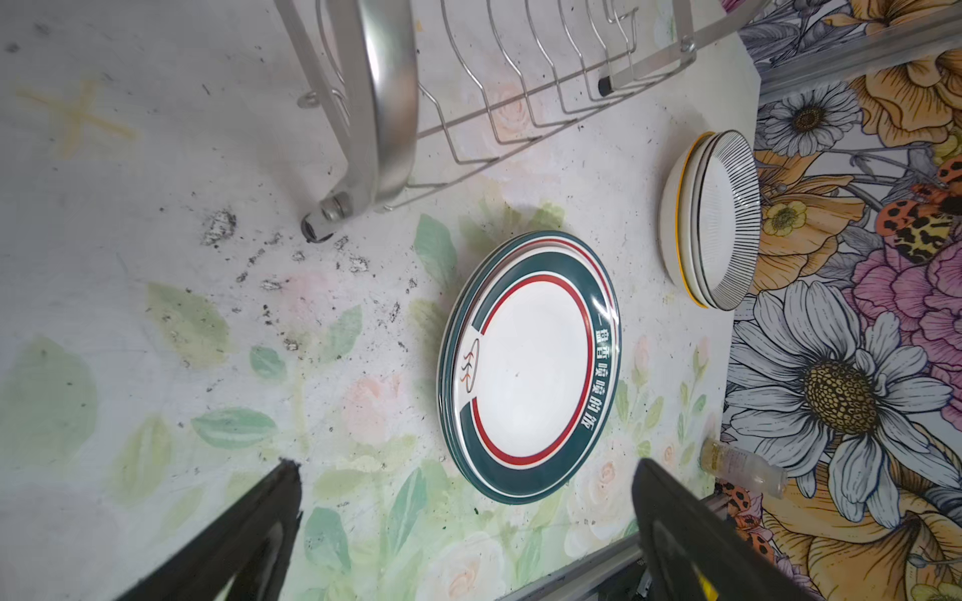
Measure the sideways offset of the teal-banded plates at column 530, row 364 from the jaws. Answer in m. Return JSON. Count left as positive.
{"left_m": -0.053}
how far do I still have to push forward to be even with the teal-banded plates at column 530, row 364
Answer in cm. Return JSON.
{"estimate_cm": 16.0}
